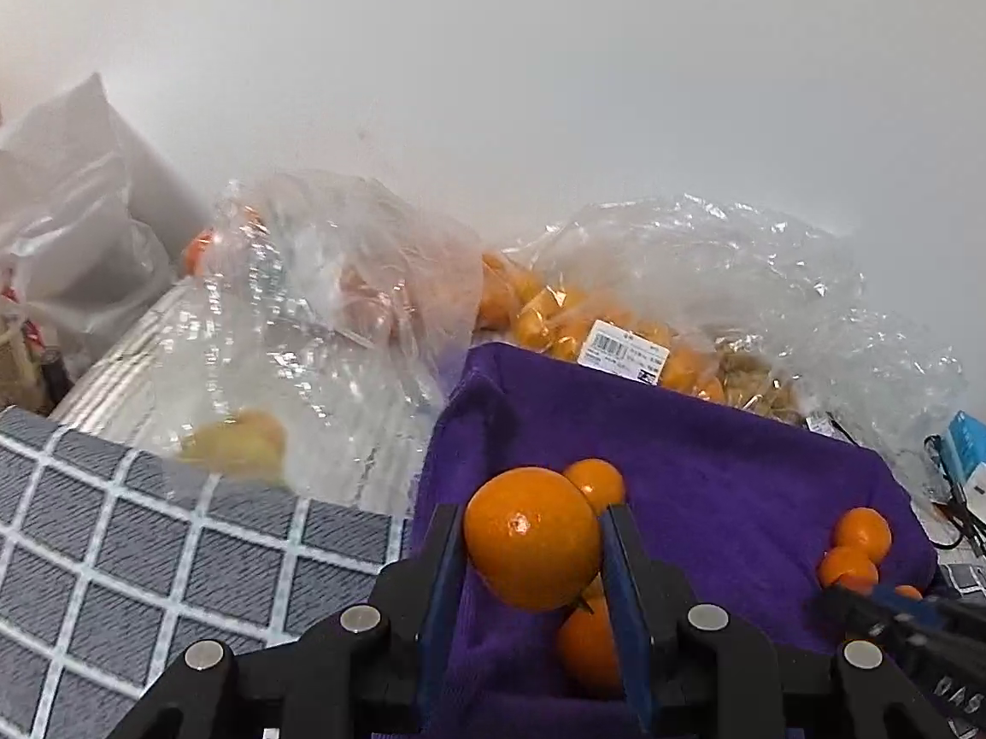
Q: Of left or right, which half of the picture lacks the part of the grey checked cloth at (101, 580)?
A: right
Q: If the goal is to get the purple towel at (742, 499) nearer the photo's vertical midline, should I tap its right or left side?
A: right
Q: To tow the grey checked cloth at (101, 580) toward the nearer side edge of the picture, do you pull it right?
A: no
